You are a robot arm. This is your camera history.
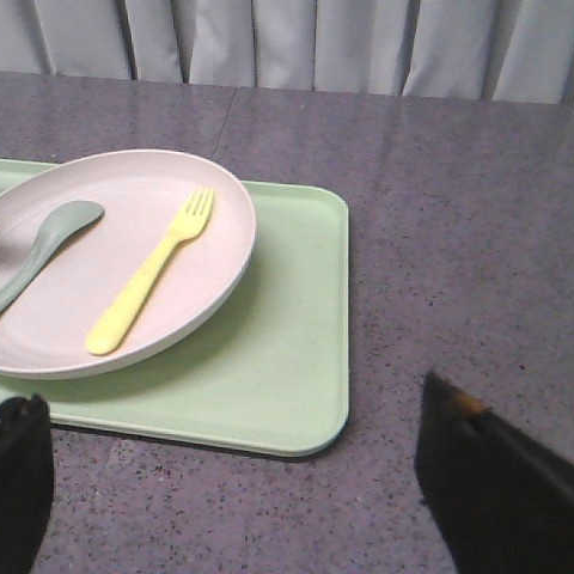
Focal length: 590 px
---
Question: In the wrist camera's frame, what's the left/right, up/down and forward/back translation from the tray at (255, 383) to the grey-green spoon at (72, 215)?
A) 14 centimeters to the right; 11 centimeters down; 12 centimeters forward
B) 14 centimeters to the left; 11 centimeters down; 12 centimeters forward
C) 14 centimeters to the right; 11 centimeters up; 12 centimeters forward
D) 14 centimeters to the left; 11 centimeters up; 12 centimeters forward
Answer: D

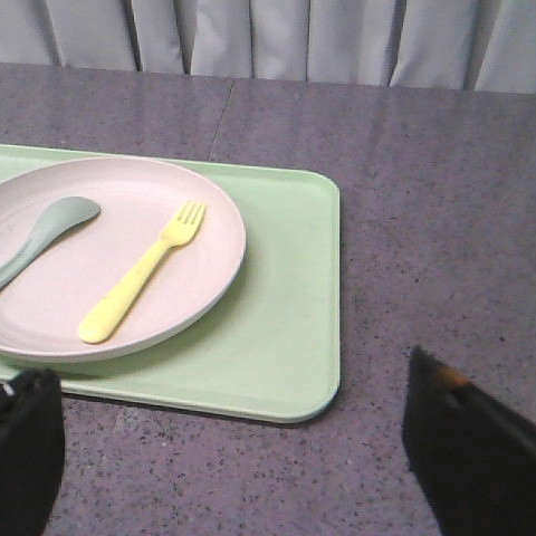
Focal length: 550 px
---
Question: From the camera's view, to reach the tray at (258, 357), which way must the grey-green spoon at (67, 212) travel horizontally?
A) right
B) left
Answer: A

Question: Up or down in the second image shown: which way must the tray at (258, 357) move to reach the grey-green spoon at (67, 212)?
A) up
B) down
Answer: A

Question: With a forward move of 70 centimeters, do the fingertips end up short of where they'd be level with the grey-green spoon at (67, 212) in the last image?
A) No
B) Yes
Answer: A

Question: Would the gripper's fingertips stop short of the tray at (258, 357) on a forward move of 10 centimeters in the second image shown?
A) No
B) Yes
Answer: B

